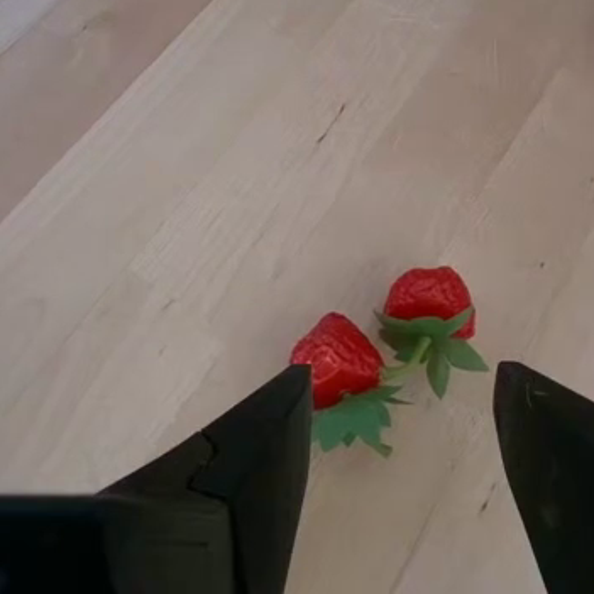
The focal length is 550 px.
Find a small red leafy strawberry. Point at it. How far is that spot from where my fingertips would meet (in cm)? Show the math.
Where the fingertips would meet: at (390, 391), depth ≈ 11.0 cm
Small red leafy strawberry: at (427, 317), depth ≈ 17.9 cm
Ahead = object depth − fingertip depth = 17.9 − 11.0 = 6.9 cm
Right of the fingertips ≈ 1.8 cm
Down from the fingertips ≈ -1.2 cm
Distance = √(ahead² + right² + down²) = √(6.9² + 1.8² + (-1.2)²) = 7.2 cm
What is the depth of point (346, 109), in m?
0.224
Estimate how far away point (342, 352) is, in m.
0.172
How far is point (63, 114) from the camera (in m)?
0.206
